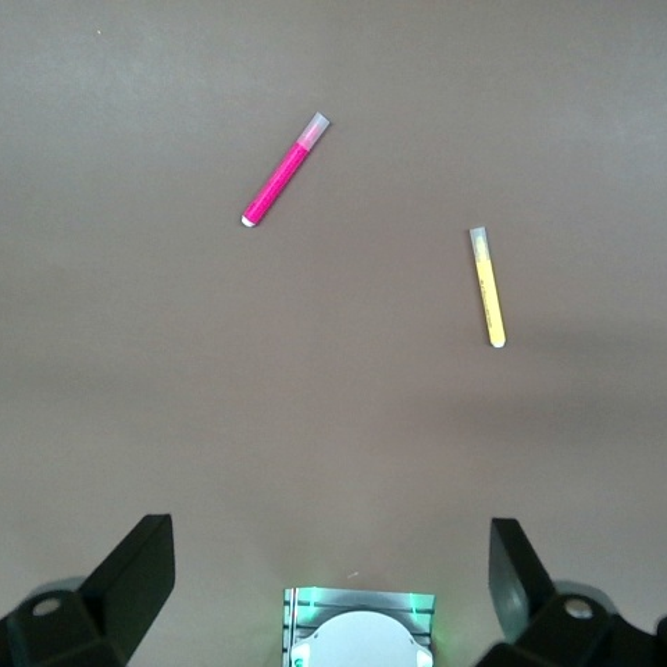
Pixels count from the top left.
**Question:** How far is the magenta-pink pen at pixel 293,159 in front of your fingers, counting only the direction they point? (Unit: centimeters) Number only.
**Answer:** 39.9

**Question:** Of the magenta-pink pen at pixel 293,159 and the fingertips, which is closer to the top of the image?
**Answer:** The magenta-pink pen at pixel 293,159.

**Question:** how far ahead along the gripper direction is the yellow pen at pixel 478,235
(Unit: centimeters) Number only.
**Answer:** 41.5

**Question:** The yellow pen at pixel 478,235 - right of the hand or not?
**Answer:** Yes.

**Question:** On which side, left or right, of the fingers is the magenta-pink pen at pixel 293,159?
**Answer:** left

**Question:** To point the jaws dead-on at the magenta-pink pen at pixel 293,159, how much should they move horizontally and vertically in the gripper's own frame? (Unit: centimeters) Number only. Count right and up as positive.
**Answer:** (-6.5, 19.2)

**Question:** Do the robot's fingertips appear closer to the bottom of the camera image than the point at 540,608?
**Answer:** No.

